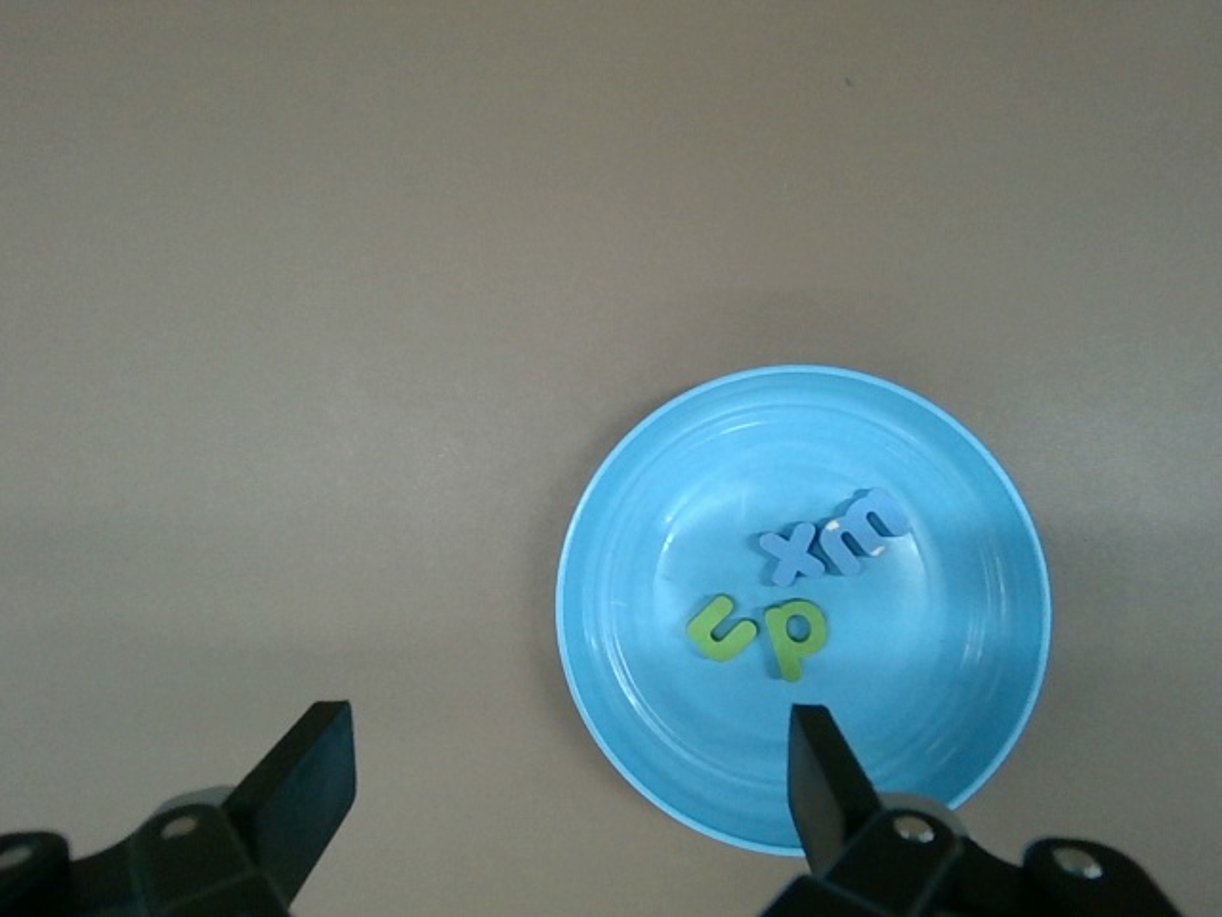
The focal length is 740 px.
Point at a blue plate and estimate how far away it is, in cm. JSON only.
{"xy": [955, 669], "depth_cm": 31.0}
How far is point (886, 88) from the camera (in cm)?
33.6
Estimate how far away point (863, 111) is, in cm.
33.6
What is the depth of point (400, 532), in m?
0.34
